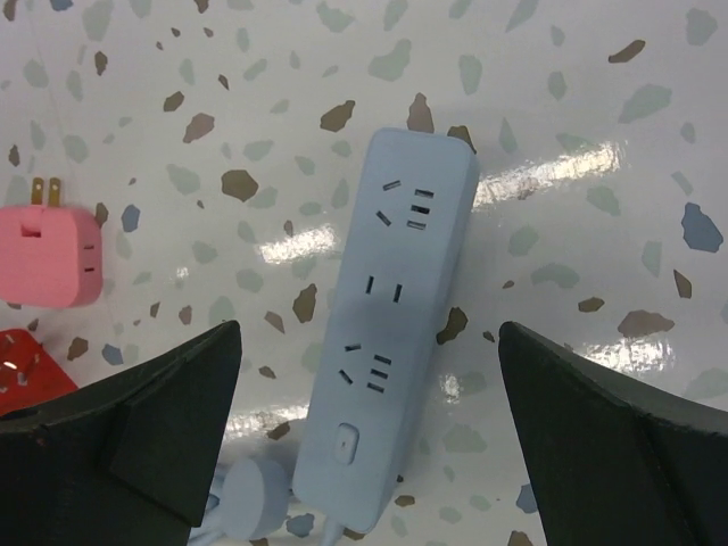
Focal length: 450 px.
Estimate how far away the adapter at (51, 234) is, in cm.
25.9
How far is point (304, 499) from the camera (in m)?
0.207
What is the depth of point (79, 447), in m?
0.070
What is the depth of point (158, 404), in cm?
9.5
